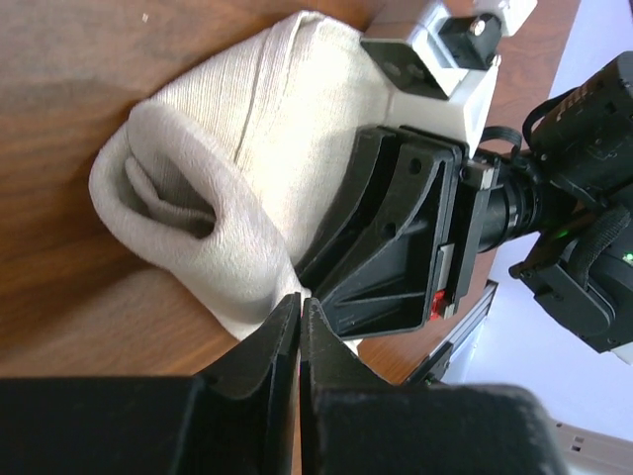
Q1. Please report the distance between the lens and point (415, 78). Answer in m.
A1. About 0.192m from the camera.

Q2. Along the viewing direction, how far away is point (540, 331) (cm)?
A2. It's about 70.1cm away.

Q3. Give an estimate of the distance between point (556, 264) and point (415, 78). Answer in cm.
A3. Straight line: 13.5cm.

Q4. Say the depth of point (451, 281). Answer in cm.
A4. 21.2cm.

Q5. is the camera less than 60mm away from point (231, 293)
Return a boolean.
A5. false

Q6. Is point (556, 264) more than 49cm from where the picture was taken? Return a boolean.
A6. false

